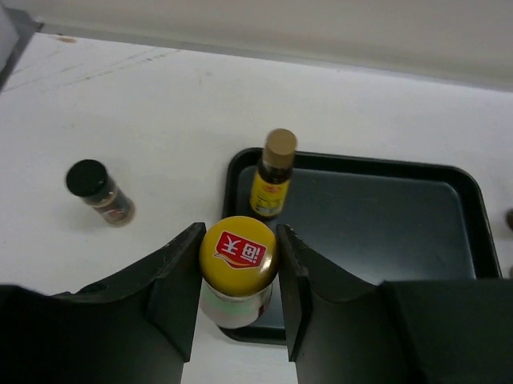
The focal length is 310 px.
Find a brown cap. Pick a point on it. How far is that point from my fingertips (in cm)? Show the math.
Where the fingertips would meet: pixel (240, 231), depth ≈ 14.9 cm
Brown cap: pixel (280, 146), depth ≈ 27.5 cm
Forward = object depth − fingertip depth = 27.5 − 14.9 = 12.6 cm
Right of the fingertips ≈ 3.1 cm
Down from the fingertips ≈ -6.0 cm
Straight-line distance = √(forward² + right² + down²) = √(12.6² + 3.1² + (-6.0)²) = 14.3 cm
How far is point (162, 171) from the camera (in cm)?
42.8
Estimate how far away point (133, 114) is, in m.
0.462
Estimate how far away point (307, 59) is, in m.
0.524
